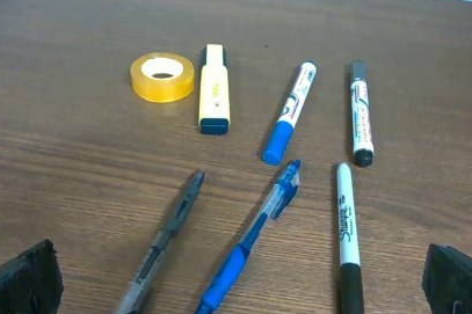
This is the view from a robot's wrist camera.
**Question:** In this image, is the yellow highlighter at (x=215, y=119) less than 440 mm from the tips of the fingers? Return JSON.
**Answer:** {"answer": true}

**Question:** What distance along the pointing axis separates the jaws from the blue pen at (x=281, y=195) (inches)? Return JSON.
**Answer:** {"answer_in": 6.0}

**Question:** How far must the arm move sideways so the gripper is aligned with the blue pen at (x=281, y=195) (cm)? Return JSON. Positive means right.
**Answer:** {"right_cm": 2.4}

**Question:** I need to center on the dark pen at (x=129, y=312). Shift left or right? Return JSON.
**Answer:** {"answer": "left"}

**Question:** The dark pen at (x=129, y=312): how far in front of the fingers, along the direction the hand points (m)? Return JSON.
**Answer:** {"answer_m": 0.070}

